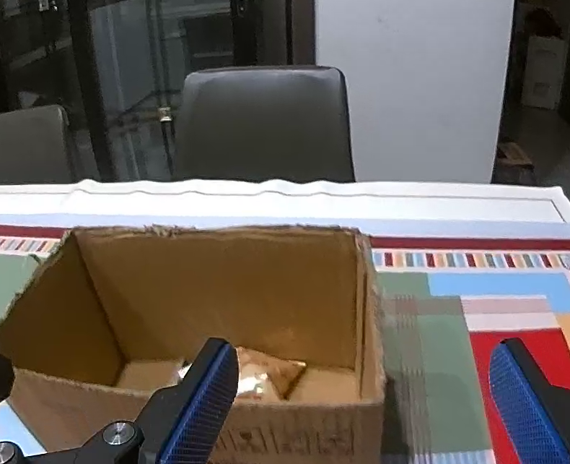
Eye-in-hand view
[INFO] 3D dist the point at x=532, y=78 to the point at x=520, y=131: 0.64 metres
[INFO] range to the point at x=545, y=145: 2.42 metres
[INFO] range to the point at x=532, y=95: 2.92 metres
[INFO] closer one (the point at x=490, y=2, the point at x=520, y=131): the point at x=490, y=2
